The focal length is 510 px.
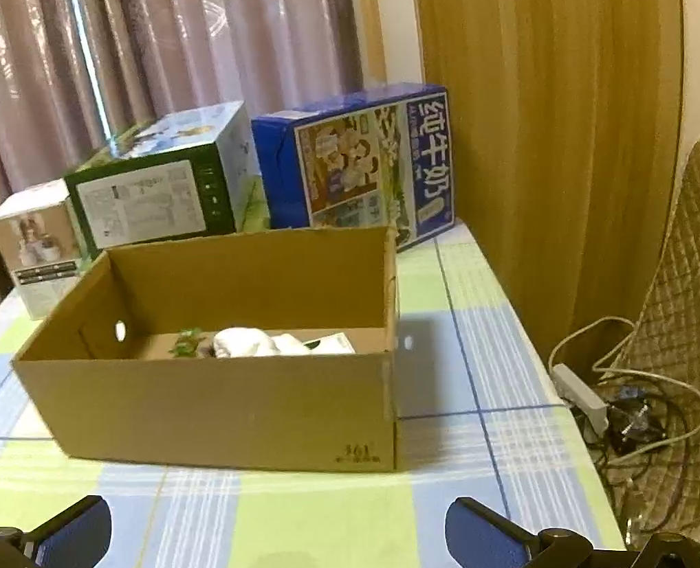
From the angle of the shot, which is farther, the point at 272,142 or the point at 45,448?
the point at 272,142

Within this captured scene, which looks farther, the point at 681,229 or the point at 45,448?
the point at 681,229

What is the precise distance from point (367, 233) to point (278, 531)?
30.5 centimetres

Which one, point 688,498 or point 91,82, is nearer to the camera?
point 688,498

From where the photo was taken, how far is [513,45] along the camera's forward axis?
0.734 meters

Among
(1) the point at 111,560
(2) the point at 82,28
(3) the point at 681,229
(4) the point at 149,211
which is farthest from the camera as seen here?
(2) the point at 82,28

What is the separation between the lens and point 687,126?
0.792m

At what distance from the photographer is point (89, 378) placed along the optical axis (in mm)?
383

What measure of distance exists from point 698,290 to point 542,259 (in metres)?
0.307

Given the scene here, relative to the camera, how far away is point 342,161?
2.093 ft

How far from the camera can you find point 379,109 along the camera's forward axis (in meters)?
0.649

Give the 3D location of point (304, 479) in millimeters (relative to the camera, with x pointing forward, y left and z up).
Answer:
(419, 37, -167)

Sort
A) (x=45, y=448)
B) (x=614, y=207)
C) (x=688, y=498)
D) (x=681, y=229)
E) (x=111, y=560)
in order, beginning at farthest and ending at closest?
(x=614, y=207)
(x=681, y=229)
(x=688, y=498)
(x=45, y=448)
(x=111, y=560)

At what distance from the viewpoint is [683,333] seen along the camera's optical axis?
2.534ft

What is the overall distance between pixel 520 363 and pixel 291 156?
0.349 meters

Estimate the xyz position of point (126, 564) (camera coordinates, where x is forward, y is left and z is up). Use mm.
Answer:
(342, 179, -224)

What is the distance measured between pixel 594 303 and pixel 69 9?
5.369 feet

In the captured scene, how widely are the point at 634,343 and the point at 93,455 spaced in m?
0.958

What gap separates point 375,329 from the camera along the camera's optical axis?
597 mm

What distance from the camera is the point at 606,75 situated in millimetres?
763

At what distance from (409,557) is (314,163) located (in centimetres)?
44.6

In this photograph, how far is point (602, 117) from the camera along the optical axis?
799mm

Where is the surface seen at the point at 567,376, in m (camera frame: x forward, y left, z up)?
(0.861, -0.396, -0.151)
